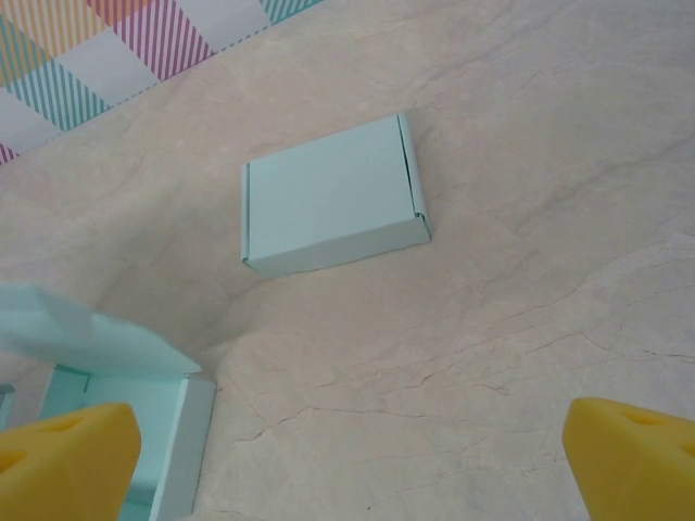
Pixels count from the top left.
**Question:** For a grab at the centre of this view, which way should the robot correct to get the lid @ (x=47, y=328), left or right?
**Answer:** left

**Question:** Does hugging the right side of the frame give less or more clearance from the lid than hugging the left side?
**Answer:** more

